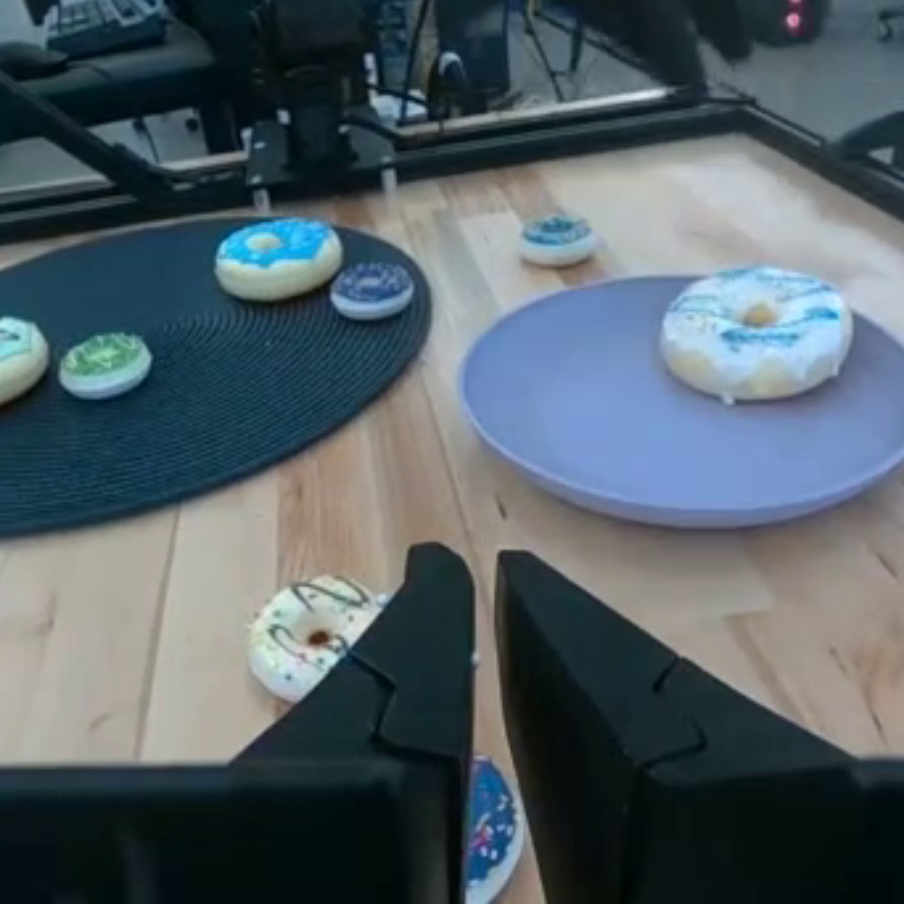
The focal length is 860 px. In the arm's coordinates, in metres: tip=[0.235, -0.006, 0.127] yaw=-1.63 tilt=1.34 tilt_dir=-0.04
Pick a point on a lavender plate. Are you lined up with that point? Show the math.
Lavender plate: at (656, 455)
Spot straight below the gripper: below the picture
Error right in the picture ≈ 0.088 m
Error up in the picture ≈ 0.218 m
Picture right, in the arm's axes = (cos(yaw), sin(yaw)) = (cos(-1.63), sin(-1.63)) = (-0.059, -0.998)
Picture up, in the arm's axes = (-sin(yaw), cos(yaw)) = (0.998, -0.059)
Move = error right × picture right + error up × picture up = 0.088 × (-0.059, -0.998) + 0.218 × (0.998, -0.059) = (0.212, -0.101) m
New position = tip + move = (0.235, -0.006) + (0.212, -0.101) = (0.447, -0.107) m
Length of the move = √(0.212² + (-0.101)²) = 0.235 m
Lined up (within 0.02 m)? 0.235 ≥ 0.02, so no
